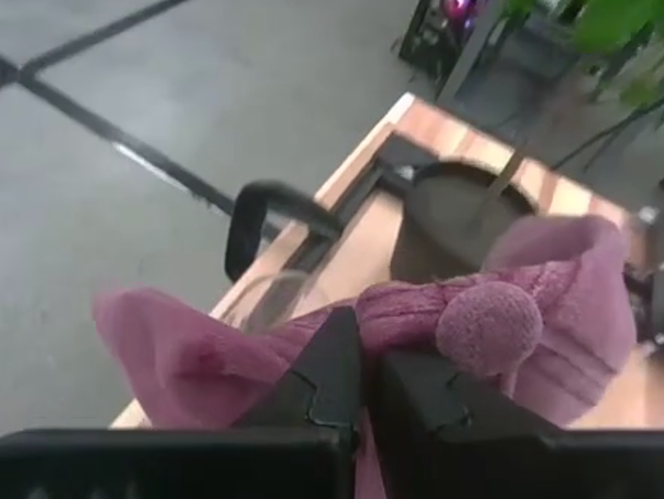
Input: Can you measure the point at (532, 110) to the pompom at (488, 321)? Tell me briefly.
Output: approx 2.31 m
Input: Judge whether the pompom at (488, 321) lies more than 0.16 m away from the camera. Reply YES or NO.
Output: NO.
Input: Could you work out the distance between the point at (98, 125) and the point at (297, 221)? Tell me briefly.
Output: Close to 1.45 m.
